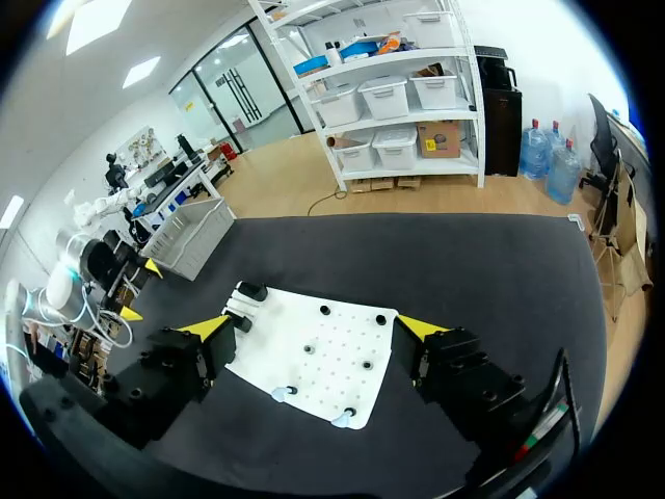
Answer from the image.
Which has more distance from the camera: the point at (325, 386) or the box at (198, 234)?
box at (198, 234)
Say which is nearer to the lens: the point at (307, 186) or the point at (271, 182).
point at (307, 186)
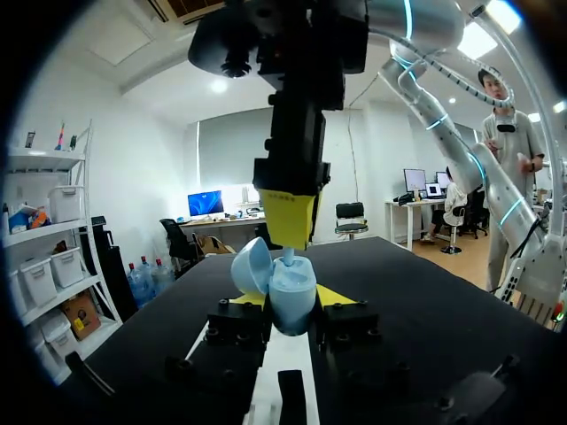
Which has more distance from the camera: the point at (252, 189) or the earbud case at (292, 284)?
point at (252, 189)
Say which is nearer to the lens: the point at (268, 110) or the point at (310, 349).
point at (310, 349)
